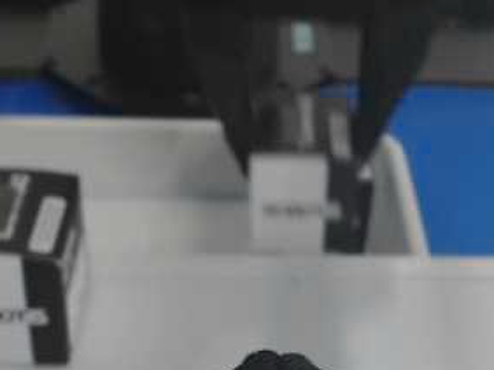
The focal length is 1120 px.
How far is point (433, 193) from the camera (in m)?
0.65
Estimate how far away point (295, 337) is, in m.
0.46
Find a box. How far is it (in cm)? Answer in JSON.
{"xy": [9, 253], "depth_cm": 39.7}
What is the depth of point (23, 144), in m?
0.63
